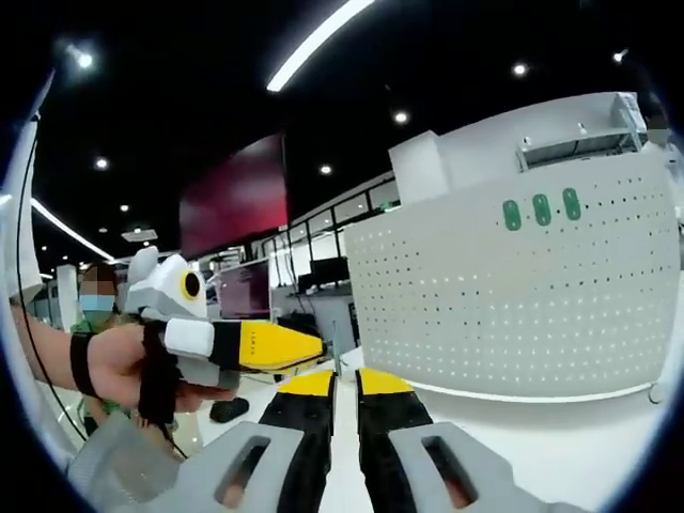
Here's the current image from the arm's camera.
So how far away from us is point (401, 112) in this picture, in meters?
Close to 2.130 m.
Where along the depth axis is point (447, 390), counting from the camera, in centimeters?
It's 36.8 cm away.
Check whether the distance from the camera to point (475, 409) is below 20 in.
Yes
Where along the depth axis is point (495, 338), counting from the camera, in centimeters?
About 29.4 cm.
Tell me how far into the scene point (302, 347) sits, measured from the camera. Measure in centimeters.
It's 12.2 cm away.
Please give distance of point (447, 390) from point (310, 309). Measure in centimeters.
That's roughly 238.4 cm.
